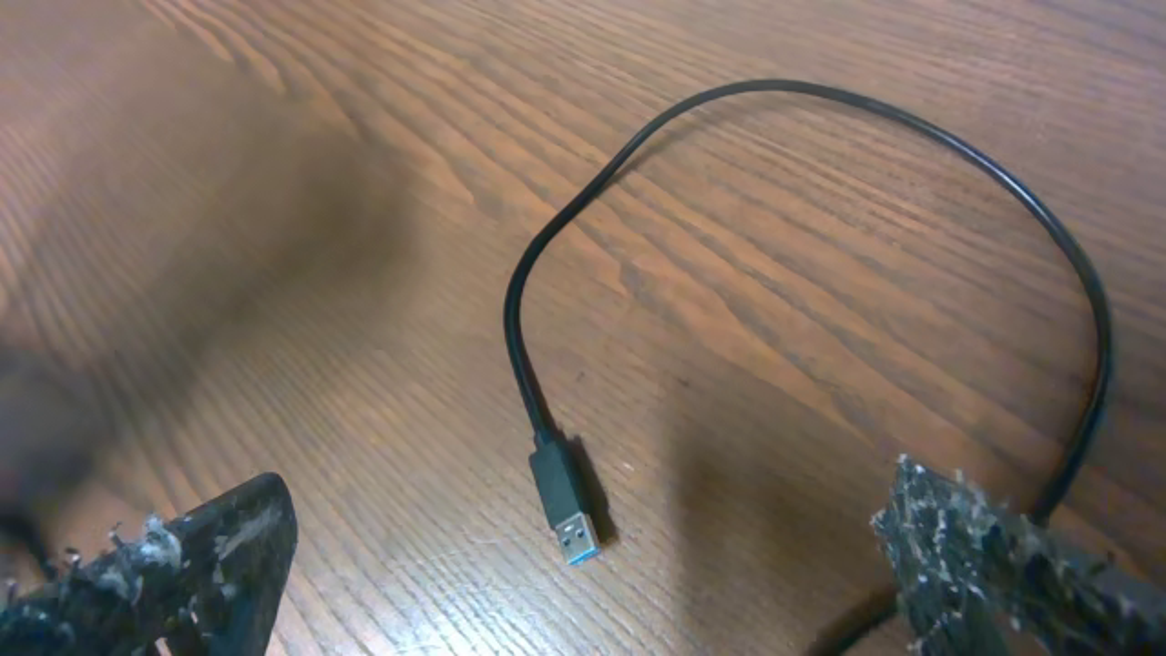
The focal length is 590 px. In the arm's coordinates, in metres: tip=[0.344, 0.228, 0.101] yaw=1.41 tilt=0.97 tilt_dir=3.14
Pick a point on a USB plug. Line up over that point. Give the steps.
USB plug: at (569, 511)
Where the gripper would land: (653, 601)
Gap right in the picture ~ -0.023 m
Gap up in the picture ~ 0.026 m
Picture right, in the arm's axes = (cos(yaw), sin(yaw)) = (cos(1.41), sin(1.41)) = (0.160, 0.987)
Picture up, in the arm's axes = (-sin(yaw), cos(yaw)) = (-0.987, 0.160)
Move = gap right * picture right + gap up * picture up = -0.023 * (0.160, 0.987) + 0.026 * (-0.987, 0.160) = (-0.029, -0.019) m
New position = tip + move = (0.344, 0.228) + (-0.029, -0.019) = (0.315, 0.209) m
Distance to move = sqrt((-0.029)**2 + (-0.019)**2) = 0.035 m
Already lined up (within 0.02 m)? 0.035 >= 0.02, so no
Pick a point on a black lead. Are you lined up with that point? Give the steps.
Black lead: at (828, 93)
Where the gripper would land: (653, 601)
Gap right in the picture ~ 0.087 m
Gap up in the picture ~ 0.191 m
Picture right, in the arm's axes = (cos(yaw), sin(yaw)) = (cos(1.41), sin(1.41)) = (0.160, 0.987)
Picture up, in the arm's axes = (-sin(yaw), cos(yaw)) = (-0.987, 0.160)
Move = gap right * picture right + gap up * picture up = 0.087 * (0.160, 0.987) + 0.191 * (-0.987, 0.160) = (-0.175, 0.116) m
New position = tip + move = (0.344, 0.228) + (-0.175, 0.116) = (0.169, 0.344) m
Distance to move = sqrt((-0.175)**2 + 0.116**2) = 0.210 m
Lined up (within 0.02 m)? 0.210 >= 0.02, so no
